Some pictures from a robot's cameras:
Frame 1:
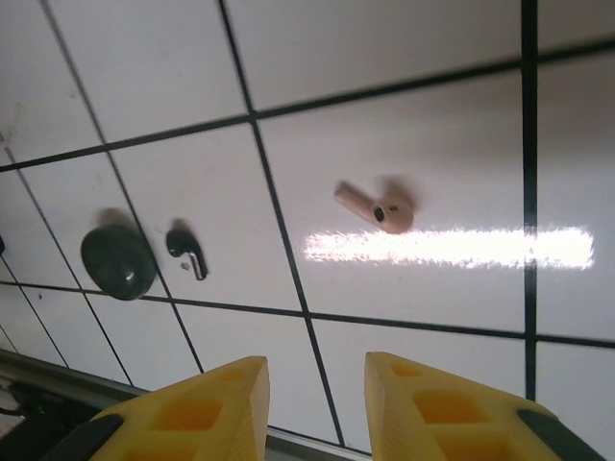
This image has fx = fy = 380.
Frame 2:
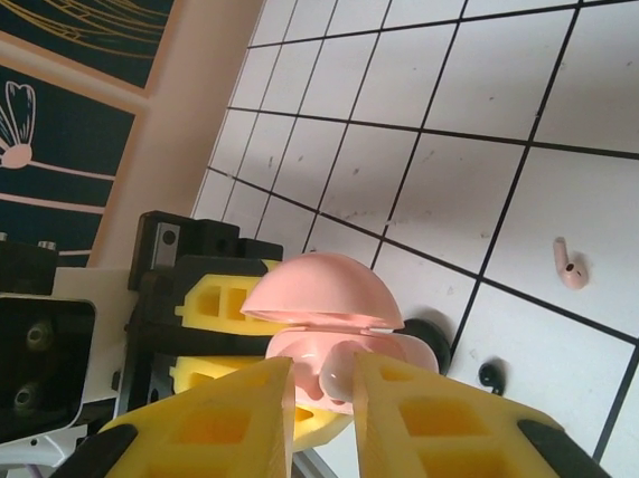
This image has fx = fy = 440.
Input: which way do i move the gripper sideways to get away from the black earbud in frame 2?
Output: left
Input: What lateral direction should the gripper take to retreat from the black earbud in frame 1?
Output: right
